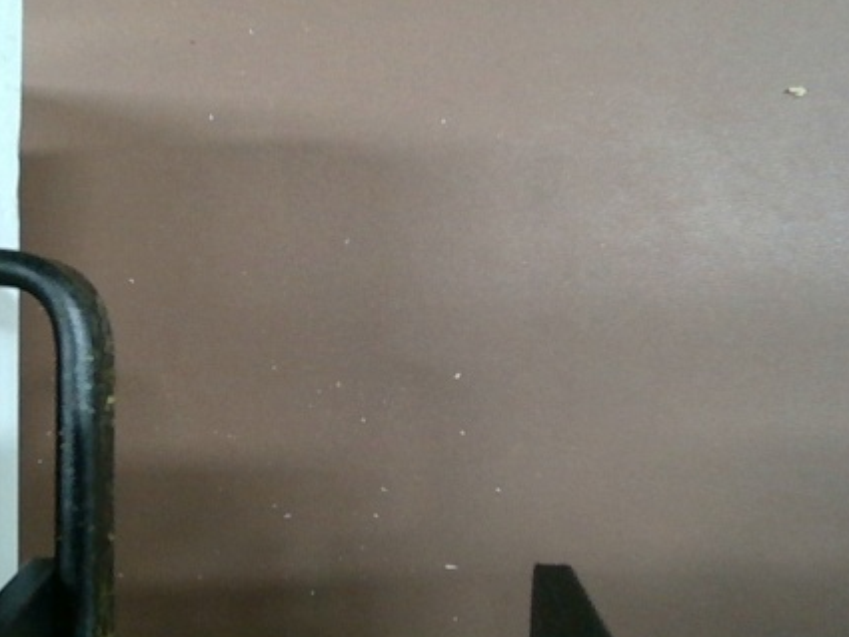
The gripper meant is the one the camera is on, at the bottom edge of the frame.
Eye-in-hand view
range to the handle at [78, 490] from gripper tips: 5.7 cm
